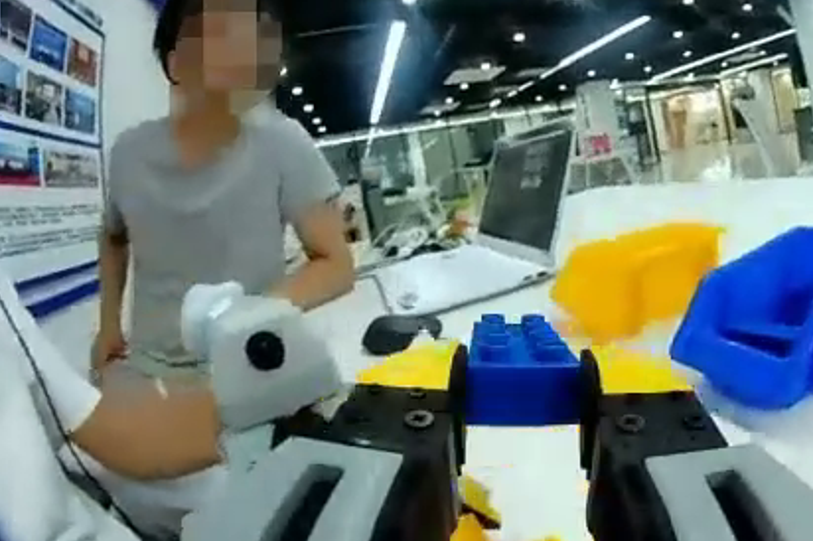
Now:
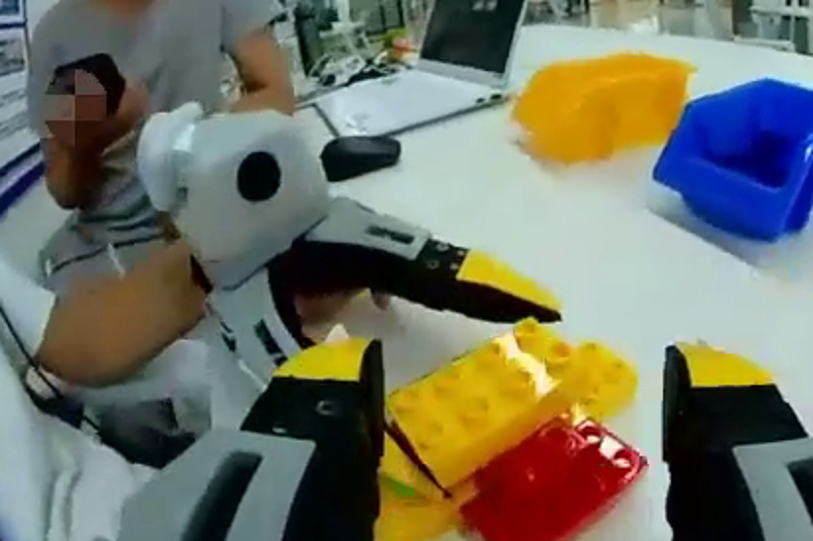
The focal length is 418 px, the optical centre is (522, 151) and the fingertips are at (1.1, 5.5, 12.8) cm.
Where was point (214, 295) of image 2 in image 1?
[226, 432]
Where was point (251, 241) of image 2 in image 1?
[259, 401]
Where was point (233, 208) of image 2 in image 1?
[244, 372]
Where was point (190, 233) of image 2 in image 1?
[212, 383]
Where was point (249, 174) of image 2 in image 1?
[255, 349]
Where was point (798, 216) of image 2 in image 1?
out of view
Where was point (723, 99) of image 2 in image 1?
[746, 263]
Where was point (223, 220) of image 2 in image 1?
[236, 380]
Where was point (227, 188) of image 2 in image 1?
[239, 356]
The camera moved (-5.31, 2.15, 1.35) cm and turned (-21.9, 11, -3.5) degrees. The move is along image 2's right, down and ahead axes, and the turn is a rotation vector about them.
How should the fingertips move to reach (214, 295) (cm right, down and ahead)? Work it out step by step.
Match in image 1: (226, 432)
Lens distortion: too large to triangulate
Estimated depth ≈ 14.3 cm
Right of the camera ≈ -14.0 cm
Down from the camera ≈ 6.5 cm
Offset = (right, down, depth) − fingertips = (-14.0, 6.5, 14.3) − (1.1, 5.5, 12.8) = (-15.1, 1.0, 1.5) cm
Would the fingertips close on that exact spot? no
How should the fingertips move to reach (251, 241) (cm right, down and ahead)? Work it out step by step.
Match in image 1: (259, 401)
Lens distortion: too large to triangulate
Estimated depth ≈ 15.1 cm
Right of the camera ≈ -11.8 cm
Down from the camera ≈ 3.9 cm
Offset = (right, down, depth) − fingertips = (-11.8, 3.9, 15.1) − (1.1, 5.5, 12.8) = (-12.9, -1.6, 2.3) cm
Would the fingertips close on that exact spot? no
